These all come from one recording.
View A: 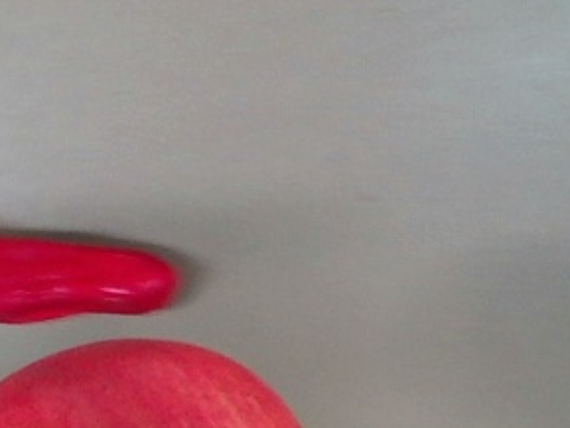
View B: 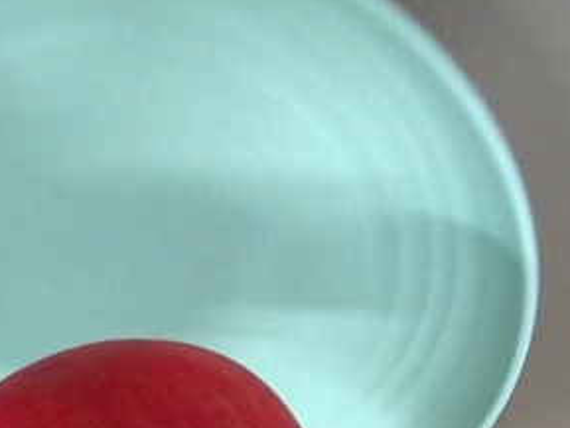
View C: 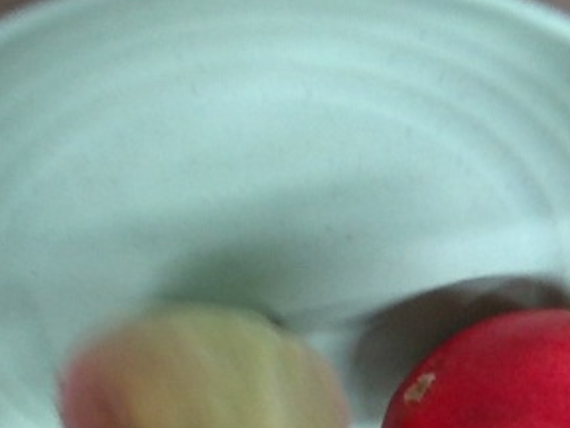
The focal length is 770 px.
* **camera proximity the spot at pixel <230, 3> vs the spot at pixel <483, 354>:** The spot at pixel <230, 3>
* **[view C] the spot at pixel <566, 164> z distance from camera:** 17.7 cm
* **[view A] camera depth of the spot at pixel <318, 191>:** 32.2 cm
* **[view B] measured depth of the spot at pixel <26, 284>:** 23.2 cm
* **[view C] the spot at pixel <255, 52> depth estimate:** 15.7 cm
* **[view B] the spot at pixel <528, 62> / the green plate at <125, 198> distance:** 11.0 cm
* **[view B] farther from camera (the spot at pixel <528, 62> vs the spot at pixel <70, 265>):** The spot at pixel <70, 265>
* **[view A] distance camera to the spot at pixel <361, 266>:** 32.3 cm
